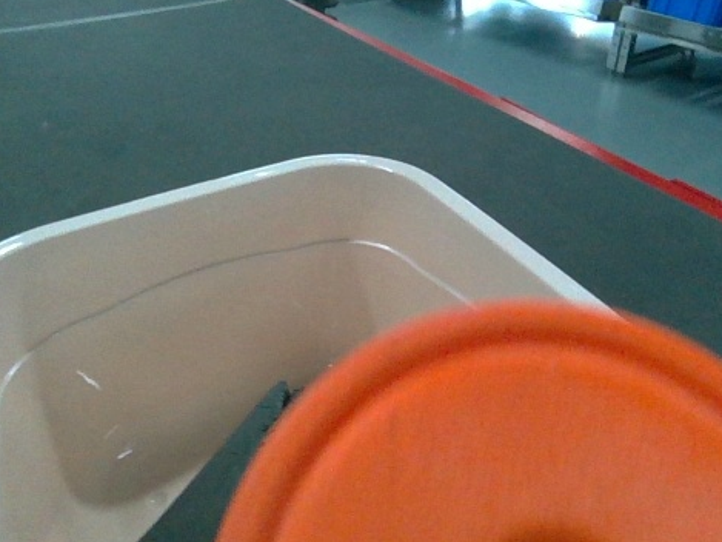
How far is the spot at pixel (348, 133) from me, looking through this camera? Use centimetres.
73.1 centimetres
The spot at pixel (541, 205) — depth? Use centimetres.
58.7 centimetres
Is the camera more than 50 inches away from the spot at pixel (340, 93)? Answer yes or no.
no
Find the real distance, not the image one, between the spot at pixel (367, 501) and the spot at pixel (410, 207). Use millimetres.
260 millimetres
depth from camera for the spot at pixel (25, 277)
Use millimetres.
277 millimetres
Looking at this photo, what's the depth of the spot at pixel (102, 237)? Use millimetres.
289 millimetres
